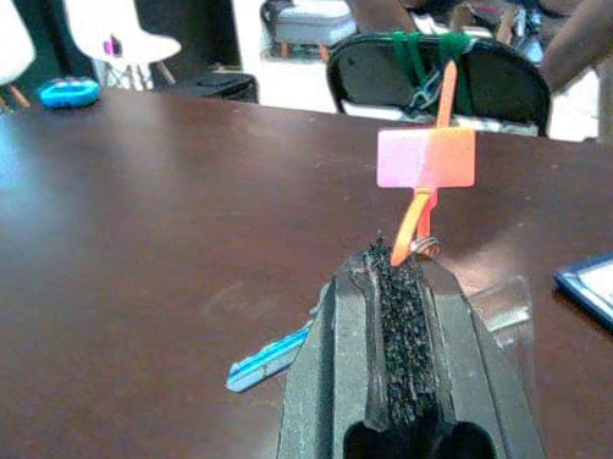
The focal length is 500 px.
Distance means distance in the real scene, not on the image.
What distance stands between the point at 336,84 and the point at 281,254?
0.69m

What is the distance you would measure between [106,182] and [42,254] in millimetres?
121

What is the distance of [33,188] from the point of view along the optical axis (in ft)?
1.64

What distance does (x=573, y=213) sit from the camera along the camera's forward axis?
1.232 ft

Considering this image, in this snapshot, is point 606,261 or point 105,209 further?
point 105,209

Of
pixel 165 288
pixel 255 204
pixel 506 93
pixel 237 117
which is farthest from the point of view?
pixel 506 93

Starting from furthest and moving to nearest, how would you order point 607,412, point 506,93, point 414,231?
point 506,93
point 607,412
point 414,231

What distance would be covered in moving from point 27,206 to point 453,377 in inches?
18.95

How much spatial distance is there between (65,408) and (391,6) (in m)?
1.02

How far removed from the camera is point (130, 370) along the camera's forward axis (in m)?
0.28

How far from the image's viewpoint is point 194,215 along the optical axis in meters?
0.43

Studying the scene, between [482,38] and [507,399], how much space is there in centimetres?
80.0

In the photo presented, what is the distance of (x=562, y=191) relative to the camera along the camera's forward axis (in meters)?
0.40

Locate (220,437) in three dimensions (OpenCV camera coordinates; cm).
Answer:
(-4.0, 9.9, 24.3)

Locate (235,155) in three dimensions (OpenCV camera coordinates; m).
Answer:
(-0.075, -0.079, 0.531)

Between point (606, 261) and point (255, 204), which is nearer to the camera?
point (606, 261)

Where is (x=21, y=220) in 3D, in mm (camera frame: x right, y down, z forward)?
(-246, -9, 445)

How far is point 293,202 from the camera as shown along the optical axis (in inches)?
16.97

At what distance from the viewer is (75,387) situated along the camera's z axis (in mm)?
278

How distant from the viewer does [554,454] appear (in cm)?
21.8

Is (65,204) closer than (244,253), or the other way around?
(244,253)

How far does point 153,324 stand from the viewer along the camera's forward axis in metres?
0.32

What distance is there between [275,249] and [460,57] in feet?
1.89
